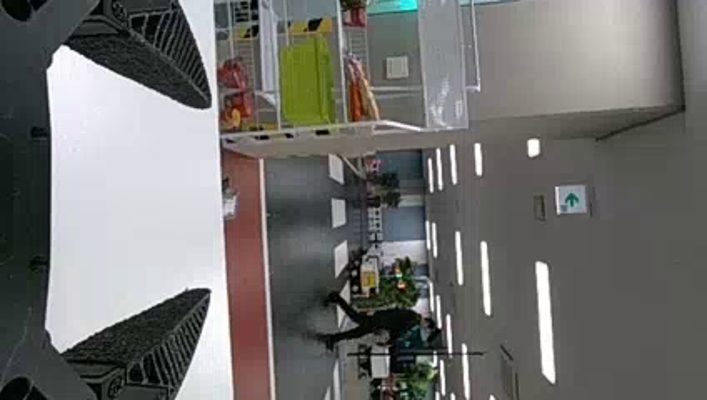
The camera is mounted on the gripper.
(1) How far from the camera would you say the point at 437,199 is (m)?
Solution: Maybe 8.053 m.
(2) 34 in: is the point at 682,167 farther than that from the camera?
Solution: yes
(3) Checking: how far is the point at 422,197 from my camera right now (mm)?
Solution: The depth is 8542 mm.
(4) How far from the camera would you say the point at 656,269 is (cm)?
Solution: 224.5 cm or so.
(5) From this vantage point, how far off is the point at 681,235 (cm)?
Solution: Looks like 203.5 cm.
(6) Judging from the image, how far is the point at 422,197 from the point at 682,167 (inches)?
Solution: I'd say 257.9 in.
